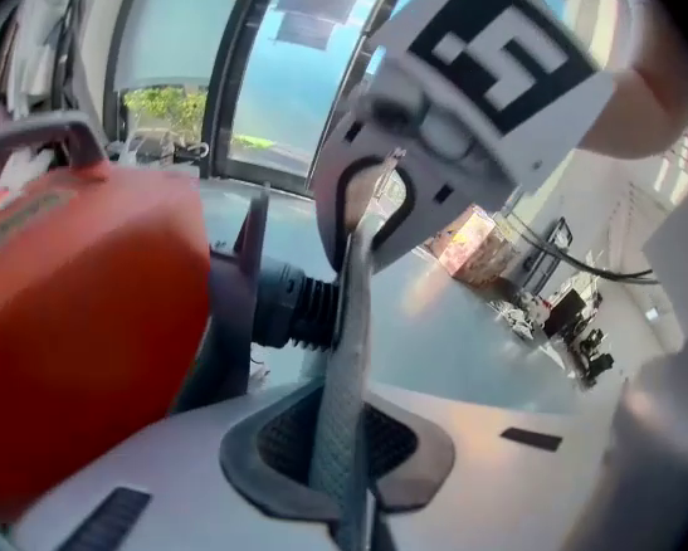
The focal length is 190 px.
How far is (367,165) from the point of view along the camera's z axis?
0.119 meters

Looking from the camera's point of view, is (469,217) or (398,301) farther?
(469,217)

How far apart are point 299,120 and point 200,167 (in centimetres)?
72.8

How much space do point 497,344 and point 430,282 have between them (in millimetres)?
617

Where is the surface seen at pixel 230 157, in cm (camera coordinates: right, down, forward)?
(-74.6, -81.5, 106.5)

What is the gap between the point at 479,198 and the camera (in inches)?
3.80

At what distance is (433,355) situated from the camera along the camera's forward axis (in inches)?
28.40

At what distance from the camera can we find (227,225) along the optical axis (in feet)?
2.528

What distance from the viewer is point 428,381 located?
2.006 ft

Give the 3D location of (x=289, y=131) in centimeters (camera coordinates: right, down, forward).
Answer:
(-33.1, -93.9, 105.5)

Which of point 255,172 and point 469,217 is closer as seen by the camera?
point 255,172

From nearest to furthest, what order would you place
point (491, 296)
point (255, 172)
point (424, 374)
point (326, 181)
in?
point (326, 181), point (424, 374), point (255, 172), point (491, 296)

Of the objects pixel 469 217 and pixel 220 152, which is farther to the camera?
pixel 469 217

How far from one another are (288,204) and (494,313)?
178.8 centimetres

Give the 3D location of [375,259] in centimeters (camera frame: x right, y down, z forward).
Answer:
(2.3, -1.2, 14.2)

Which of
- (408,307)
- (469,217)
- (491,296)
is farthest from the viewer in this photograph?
(491,296)

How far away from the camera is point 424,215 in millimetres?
117

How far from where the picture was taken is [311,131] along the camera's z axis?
3.523 ft

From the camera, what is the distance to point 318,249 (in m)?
0.902

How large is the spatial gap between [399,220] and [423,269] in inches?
49.99

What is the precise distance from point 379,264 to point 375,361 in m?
0.539

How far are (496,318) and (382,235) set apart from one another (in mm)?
1698

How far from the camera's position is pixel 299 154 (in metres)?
1.161
